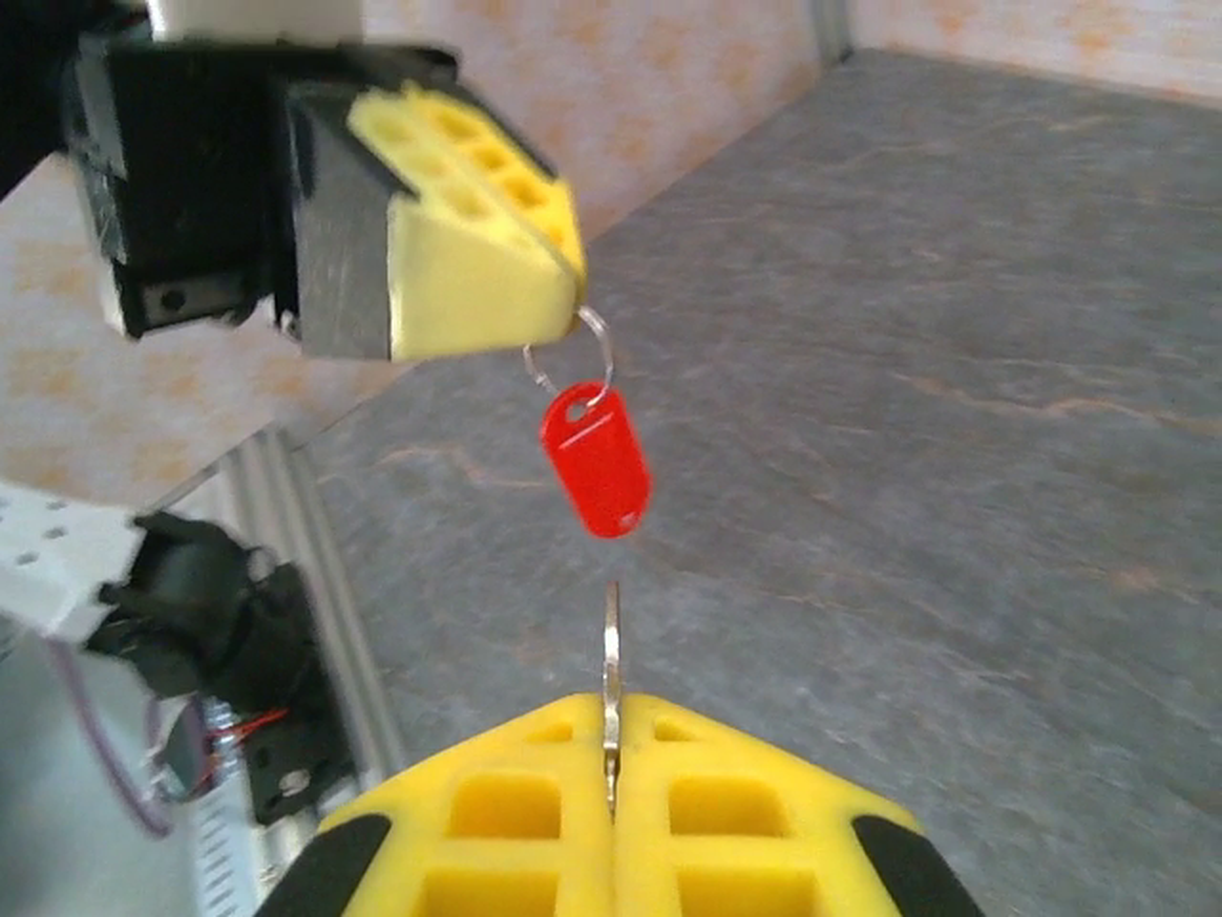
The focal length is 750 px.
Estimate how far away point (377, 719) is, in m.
0.465
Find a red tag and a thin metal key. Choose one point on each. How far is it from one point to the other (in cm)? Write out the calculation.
Red tag: at (592, 447), depth ≈ 16.3 cm
Thin metal key: at (608, 730), depth ≈ 7.9 cm
Offset in the image plane ≈ 3.1 cm
Depth offset = 16.3 − 7.9 = 8.4 cm
Distance = √(offset in the image plane² + depth offset²) = √(3.1² + 8.4²) = 9.0 cm
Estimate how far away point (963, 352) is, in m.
0.475
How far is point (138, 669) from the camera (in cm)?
42.0
